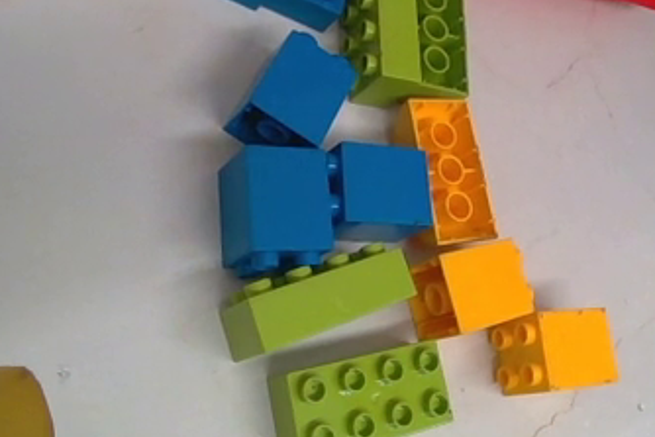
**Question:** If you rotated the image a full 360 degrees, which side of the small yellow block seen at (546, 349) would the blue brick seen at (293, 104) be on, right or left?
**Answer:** left

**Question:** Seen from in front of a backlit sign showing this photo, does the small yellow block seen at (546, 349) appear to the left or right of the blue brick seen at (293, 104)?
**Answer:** right

